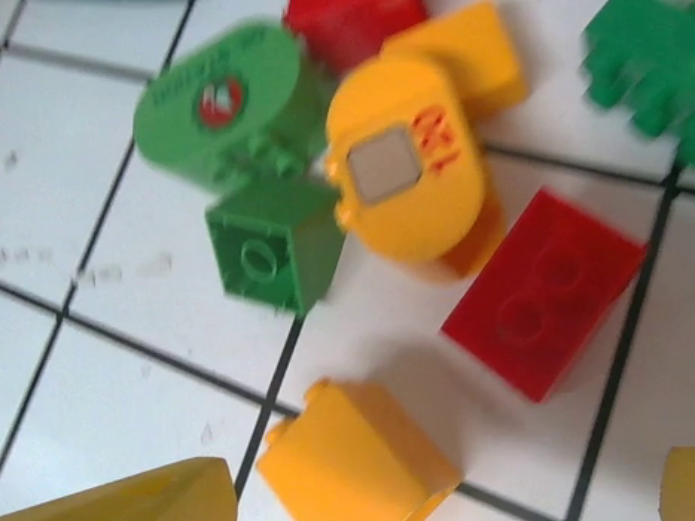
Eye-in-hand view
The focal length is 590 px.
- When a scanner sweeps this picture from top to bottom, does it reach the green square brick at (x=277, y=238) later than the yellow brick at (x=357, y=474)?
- no
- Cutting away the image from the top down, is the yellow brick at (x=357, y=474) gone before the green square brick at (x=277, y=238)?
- no
